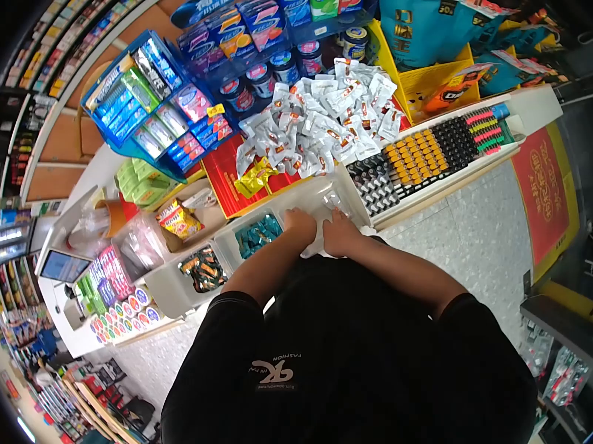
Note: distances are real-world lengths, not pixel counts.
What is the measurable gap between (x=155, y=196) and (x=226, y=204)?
0.165m

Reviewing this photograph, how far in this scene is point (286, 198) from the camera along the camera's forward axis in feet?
2.183

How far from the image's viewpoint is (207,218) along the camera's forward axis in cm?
57.5

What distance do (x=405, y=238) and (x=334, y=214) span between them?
0.921 m

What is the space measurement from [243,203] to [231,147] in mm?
122

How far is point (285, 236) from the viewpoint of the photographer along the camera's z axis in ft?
1.521

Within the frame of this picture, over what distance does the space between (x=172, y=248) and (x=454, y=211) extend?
1.500m

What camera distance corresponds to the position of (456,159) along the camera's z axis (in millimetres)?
383

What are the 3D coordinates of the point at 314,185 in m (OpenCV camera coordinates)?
(0.053, -0.110, 0.668)

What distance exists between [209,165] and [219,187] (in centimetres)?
5.5

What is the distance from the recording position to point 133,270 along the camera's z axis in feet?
1.760

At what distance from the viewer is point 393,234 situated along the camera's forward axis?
127.6cm

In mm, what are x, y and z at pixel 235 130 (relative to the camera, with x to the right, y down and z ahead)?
(-126, -188, 427)

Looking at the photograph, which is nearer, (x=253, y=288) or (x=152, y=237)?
(x=253, y=288)

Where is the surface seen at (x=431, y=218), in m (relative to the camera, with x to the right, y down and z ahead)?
(0.835, -0.029, 1.232)

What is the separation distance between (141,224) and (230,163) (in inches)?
10.39

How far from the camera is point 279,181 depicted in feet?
1.453

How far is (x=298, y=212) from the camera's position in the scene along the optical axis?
58.6 cm

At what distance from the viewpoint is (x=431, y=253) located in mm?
1240
